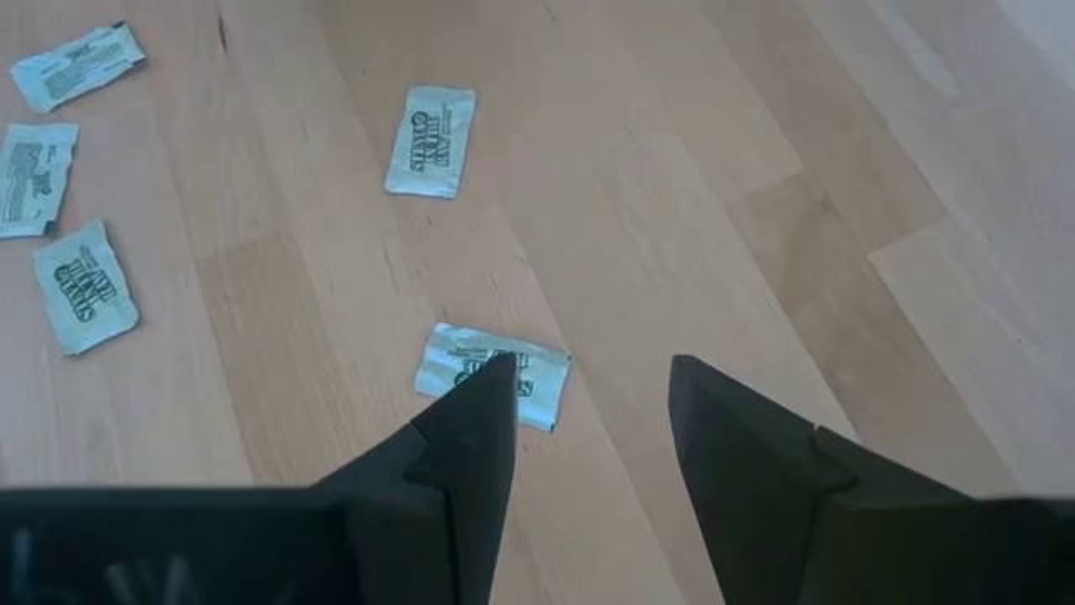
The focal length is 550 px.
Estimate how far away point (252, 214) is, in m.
0.257
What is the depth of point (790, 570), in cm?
6.5
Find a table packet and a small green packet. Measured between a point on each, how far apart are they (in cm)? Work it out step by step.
Table packet: pixel (434, 126), depth ≈ 27.1 cm
Small green packet: pixel (76, 266), depth ≈ 24.7 cm
Gap in the image plane ≈ 17.5 cm
Depth gap = 27.1 - 24.7 = 2.4 cm
Distance = sqrt(gap in the image plane^2 + depth gap^2) = sqrt(17.5^2 + 2.4^2) = 17.7 cm
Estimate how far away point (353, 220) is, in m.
0.256
